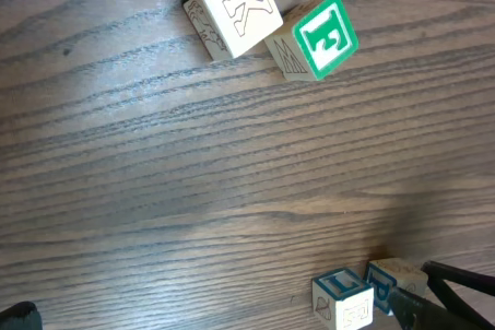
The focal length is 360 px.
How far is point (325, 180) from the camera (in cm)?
23.3
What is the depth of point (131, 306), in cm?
21.0
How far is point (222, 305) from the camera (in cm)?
23.4
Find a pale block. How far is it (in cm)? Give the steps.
Position in the image: (314, 43)
Edges: (276, 62), (347, 19)
Span in the image = √((347 − 276)² + (62 − 19)²) = 83 px
Physical span ≈ 4.0 cm
Distance from the camera = focal length × physical span ÷ span in the image = 360 × 4.0 ÷ 83 = 17.3 cm
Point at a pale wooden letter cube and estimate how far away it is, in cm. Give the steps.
Position in the image: (343, 294)
Edges: (331, 271), (355, 329)
Span in the image = √((355 − 331)² + (329 − 271)²) = 63 px
Physical span ≈ 4.2 cm
Distance from the camera = focal length × physical span ÷ span in the image = 360 × 4.2 ÷ 63 = 24.0 cm
